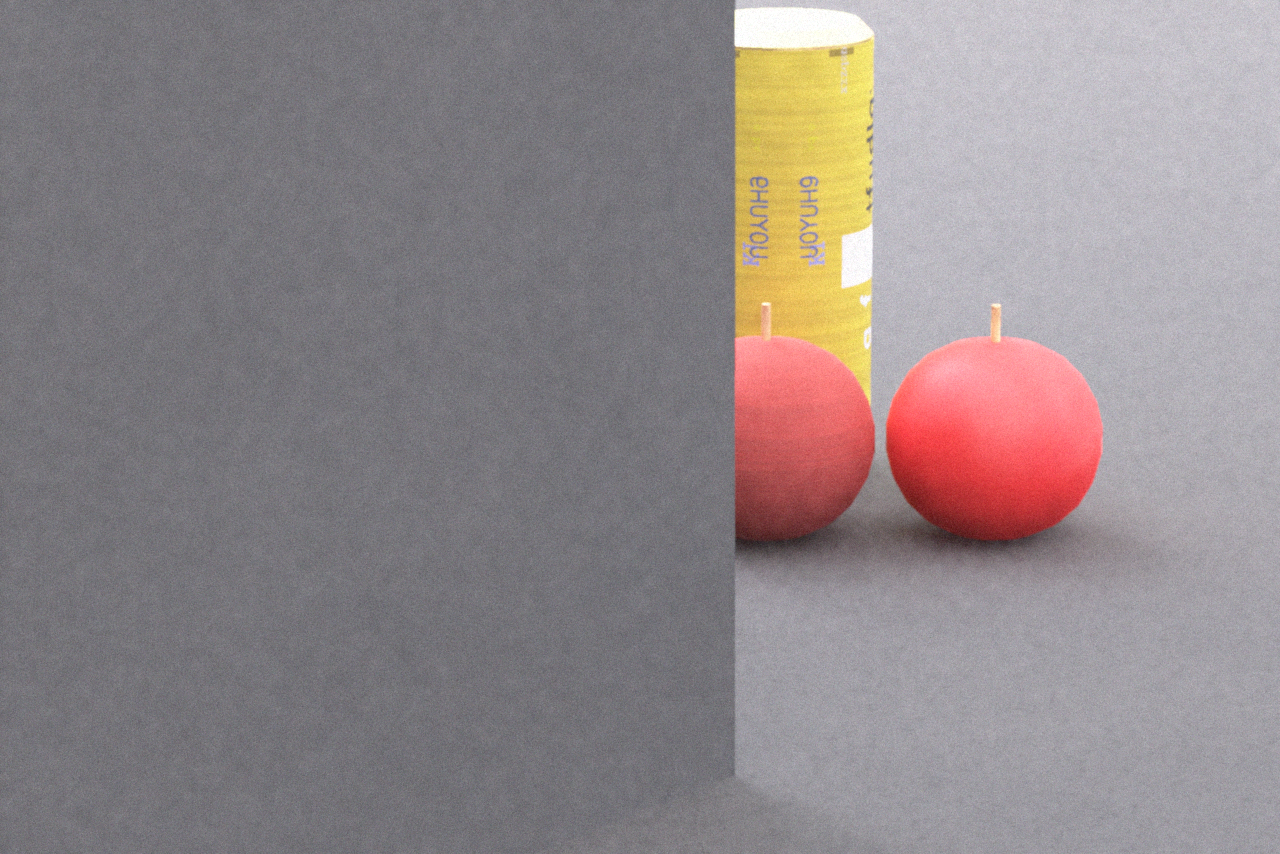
Operator: Is the spot at pixel [289, 770] less than 10 in out from the lens? Yes or no?
Robot: no
Operator: Is the spot at pixel [742, 362] in front of the spot at pixel [357, 659], as seen from the camera? Yes or no?
Robot: no
Operator: Next, the distance between the spot at pixel [491, 37] and the spot at pixel [742, 362]. Answer in inches. No need to be exact.
Robot: 11 in
Operator: distance the spot at pixel [357, 659] and the spot at pixel [594, 108]
Answer in inches. No need to be exact.
Robot: 5 in
Operator: What's the distance to the spot at pixel [354, 679] from the camera position? Answer in inches. No need to be exact.
Robot: 32 in
Operator: Quick one: depth of the spot at pixel [491, 37]? Answer in inches. No need to be exact.
Robot: 32 in
Operator: i need the depth for the spot at pixel [594, 108]
Answer in inches. No need to be exact.
Robot: 33 in
Operator: The spot at pixel [546, 407] — depth? Answer in inches. No need to be exact.
Robot: 33 in
